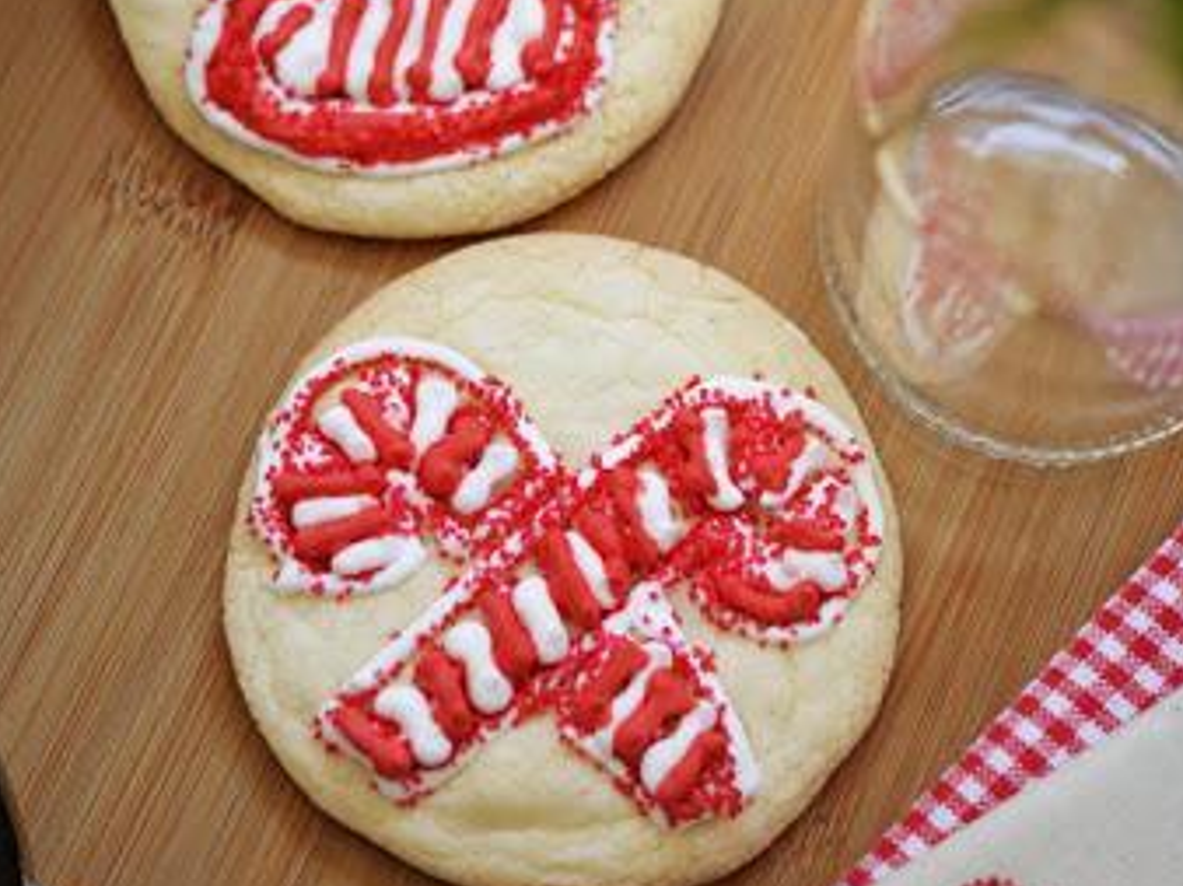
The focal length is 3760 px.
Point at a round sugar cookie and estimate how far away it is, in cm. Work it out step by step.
Location: (561, 576)
Opposite edges: (232, 534), (890, 618)
Span in the image = sqrt((890 - 232)^2 + (618 - 534)^2) = 663 px
Physical span ≈ 7.2 cm
Distance = focal length * physical span / span in the image = 3760 * 7.2 / 663 = 40.8 cm
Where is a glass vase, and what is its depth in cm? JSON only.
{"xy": [1065, 201], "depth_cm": 40.4}
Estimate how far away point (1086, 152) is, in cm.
40.4
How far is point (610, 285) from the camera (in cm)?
42.1
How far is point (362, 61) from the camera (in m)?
0.425
